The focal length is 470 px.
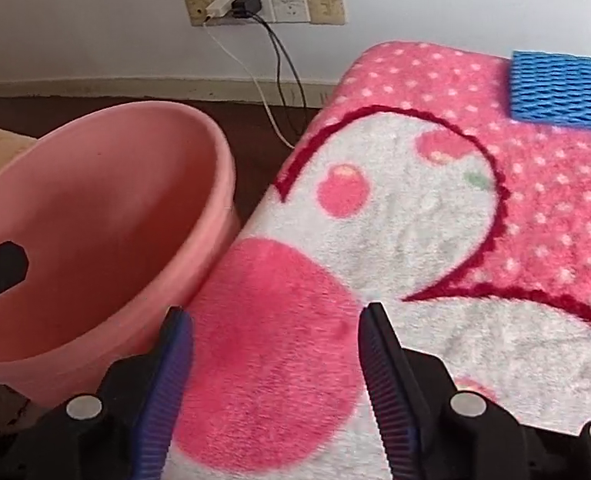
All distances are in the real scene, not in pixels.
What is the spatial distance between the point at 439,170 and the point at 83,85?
162.9cm

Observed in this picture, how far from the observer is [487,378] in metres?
0.173

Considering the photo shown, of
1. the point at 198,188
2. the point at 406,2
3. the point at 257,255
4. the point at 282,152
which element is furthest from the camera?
the point at 282,152

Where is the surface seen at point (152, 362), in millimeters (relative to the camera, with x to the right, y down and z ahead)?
(-30, 26, 95)

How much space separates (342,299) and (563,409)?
0.356 feet

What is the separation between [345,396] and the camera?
183 millimetres

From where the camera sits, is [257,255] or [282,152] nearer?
[257,255]

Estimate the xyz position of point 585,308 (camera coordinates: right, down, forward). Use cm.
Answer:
(12.7, 3.2, 17.9)

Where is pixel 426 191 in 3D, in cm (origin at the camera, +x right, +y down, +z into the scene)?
(6.9, -2.5, 24.2)

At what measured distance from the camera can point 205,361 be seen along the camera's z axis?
0.197 m

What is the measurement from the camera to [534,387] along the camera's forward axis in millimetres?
165

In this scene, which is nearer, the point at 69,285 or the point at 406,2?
the point at 69,285

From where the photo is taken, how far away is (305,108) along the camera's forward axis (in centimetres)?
118.7

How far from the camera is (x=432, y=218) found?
9.08 inches

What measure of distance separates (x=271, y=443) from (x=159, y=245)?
0.263m

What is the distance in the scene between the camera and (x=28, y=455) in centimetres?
6.4

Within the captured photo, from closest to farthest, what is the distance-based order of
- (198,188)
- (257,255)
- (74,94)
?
(257,255), (198,188), (74,94)

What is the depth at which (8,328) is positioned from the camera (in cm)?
30.6

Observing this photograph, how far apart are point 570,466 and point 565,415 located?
10.7 centimetres

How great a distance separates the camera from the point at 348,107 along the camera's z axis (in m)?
0.282

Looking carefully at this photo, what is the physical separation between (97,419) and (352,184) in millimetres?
200

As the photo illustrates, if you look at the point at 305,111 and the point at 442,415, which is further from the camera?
the point at 305,111

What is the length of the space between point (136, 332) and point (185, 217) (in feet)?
0.636
